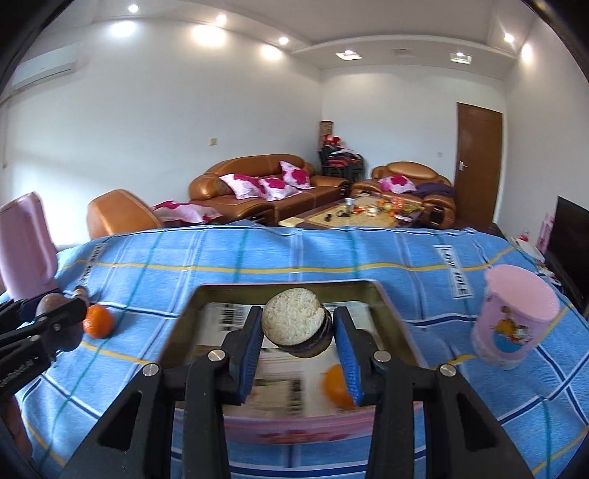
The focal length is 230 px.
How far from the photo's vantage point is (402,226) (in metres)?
1.473

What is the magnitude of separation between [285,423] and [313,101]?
456.8cm

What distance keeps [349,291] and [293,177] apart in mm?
2811

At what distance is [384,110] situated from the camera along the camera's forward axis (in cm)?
324.0

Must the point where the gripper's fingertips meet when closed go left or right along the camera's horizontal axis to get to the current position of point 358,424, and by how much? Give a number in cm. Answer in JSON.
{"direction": "right", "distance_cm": 3.7}

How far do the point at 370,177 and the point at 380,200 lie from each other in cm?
223.8

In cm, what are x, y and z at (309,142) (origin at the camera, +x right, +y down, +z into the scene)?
(23.6, -203.2, 377.7)

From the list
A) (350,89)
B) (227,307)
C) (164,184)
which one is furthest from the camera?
(350,89)

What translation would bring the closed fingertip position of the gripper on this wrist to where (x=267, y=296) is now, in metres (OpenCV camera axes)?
(-0.033, 0.011, 0.116)

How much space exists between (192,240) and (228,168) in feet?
7.613

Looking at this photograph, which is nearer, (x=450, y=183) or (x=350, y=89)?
(x=450, y=183)

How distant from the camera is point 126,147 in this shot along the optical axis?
5.041ft

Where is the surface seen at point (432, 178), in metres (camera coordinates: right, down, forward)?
(2.088, -1.160, 2.897)

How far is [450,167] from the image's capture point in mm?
2979

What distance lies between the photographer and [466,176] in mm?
2853

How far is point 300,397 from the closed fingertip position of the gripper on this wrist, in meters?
0.084

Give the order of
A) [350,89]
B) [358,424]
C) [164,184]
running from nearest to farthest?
[358,424] → [164,184] → [350,89]

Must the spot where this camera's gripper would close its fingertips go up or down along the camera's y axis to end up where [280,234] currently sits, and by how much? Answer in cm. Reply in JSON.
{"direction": "up", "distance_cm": 6.5}

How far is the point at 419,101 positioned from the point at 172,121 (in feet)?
12.380

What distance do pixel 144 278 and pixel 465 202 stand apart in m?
4.245

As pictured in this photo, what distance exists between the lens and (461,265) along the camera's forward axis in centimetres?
27.0

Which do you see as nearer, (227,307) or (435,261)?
(227,307)

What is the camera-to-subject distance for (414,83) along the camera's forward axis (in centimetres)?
270.7

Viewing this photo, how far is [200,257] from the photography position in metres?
0.304

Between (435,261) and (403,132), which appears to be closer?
(435,261)

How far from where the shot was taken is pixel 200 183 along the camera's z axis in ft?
7.198

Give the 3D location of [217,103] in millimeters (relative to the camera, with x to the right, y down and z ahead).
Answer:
(-968, -1827, 2189)
